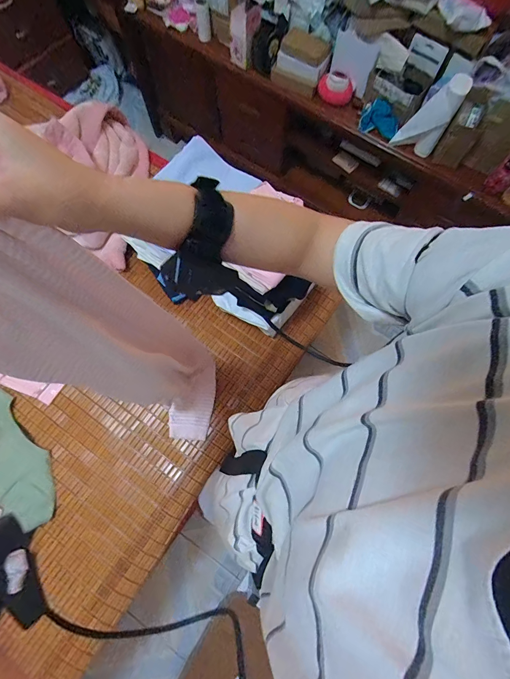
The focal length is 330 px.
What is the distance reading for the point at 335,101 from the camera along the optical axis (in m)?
1.11

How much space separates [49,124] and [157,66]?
0.80 meters

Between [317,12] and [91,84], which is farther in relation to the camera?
[91,84]

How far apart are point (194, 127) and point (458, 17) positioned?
1.17m

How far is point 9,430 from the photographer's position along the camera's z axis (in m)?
0.83

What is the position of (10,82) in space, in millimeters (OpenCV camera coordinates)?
(-863, -906, 1207)

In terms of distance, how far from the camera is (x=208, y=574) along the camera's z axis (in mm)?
1187

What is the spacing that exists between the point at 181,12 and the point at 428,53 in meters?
0.89

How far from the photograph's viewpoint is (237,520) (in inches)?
17.51

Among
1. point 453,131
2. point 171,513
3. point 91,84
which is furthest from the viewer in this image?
point 91,84

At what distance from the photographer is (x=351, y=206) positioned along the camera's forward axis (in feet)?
5.30

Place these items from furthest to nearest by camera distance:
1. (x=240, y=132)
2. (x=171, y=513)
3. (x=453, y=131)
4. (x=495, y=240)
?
(x=240, y=132) > (x=453, y=131) > (x=171, y=513) > (x=495, y=240)

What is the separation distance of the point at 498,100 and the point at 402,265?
1069mm

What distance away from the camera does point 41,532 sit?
2.585ft

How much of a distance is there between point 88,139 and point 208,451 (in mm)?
1065

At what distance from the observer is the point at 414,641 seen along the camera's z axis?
149 millimetres

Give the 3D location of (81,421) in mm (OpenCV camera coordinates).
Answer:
(-455, 217, 867)

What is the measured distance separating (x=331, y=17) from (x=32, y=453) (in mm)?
1572

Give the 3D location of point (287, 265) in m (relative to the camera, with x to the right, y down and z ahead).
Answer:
(0.037, -0.081, 0.362)

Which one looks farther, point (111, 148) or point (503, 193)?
point (111, 148)

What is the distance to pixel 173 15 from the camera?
123.4cm

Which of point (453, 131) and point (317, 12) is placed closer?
point (453, 131)

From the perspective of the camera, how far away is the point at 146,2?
4.012 feet
